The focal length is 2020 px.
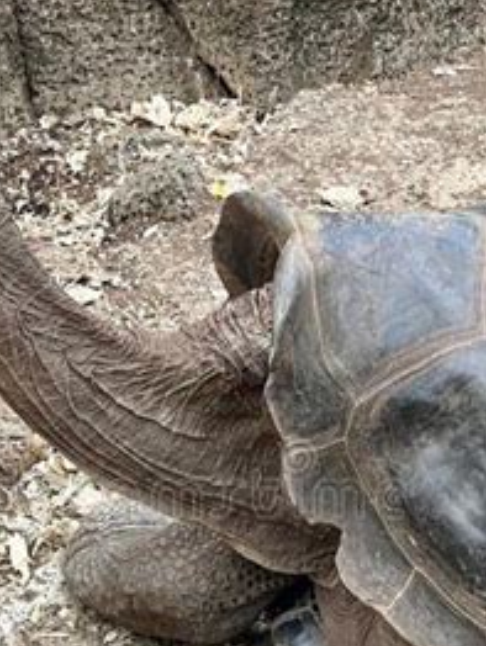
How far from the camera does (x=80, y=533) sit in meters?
3.16

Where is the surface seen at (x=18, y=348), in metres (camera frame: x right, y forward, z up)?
(-0.29, 2.63, -0.03)

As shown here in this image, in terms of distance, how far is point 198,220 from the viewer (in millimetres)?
4482

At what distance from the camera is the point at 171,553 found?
9.71ft

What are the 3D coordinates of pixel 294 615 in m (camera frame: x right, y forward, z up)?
(0.08, 2.91, -0.42)

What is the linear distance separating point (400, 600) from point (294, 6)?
8.64ft

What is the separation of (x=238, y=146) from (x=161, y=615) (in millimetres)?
1992

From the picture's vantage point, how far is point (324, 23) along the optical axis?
4.94 m

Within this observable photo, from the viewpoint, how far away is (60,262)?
4341 millimetres

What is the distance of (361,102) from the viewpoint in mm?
4936

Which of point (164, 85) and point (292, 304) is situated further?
point (164, 85)

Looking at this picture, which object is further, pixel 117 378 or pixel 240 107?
pixel 240 107

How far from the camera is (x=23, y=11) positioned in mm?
4863

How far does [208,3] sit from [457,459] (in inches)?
103

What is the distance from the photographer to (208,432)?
2.77 metres

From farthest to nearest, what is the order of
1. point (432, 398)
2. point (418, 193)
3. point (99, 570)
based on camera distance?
1. point (418, 193)
2. point (99, 570)
3. point (432, 398)

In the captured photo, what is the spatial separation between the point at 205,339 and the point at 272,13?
2250mm

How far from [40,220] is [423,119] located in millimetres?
946

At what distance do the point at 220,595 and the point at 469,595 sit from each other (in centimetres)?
57

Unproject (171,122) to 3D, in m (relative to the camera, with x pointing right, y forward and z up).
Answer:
(-0.17, 4.91, 0.48)

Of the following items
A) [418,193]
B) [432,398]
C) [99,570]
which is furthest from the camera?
[418,193]

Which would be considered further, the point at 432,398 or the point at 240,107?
the point at 240,107

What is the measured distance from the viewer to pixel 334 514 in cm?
254
